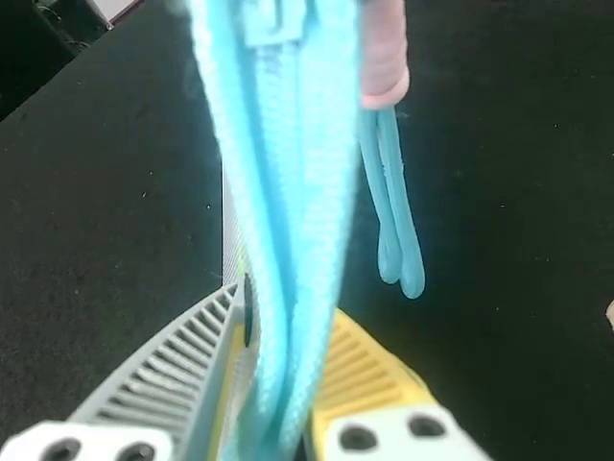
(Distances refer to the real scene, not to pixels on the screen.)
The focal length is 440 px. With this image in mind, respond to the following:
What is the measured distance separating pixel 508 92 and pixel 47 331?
14.92 inches

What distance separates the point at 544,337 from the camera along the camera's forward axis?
9.09 inches

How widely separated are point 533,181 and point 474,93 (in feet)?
0.282

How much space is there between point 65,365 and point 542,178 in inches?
13.44

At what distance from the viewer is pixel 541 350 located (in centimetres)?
22.9

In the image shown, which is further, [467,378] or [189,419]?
[467,378]

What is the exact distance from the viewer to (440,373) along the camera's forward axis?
23.6cm

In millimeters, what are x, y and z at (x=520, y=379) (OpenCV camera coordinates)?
(115, 79, 224)

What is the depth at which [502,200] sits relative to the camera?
0.910 feet

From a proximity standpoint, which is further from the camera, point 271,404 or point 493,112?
point 493,112

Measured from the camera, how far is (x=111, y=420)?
0.079 metres

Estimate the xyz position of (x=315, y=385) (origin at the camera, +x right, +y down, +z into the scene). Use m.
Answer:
(0.004, 0.035, 0.096)

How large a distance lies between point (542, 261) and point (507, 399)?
0.264 feet

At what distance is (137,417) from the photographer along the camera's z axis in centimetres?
8.1

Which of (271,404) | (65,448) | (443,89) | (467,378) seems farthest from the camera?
(443,89)

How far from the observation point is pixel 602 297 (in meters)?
0.232

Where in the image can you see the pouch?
(288, 191)

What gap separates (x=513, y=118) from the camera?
11.98 inches
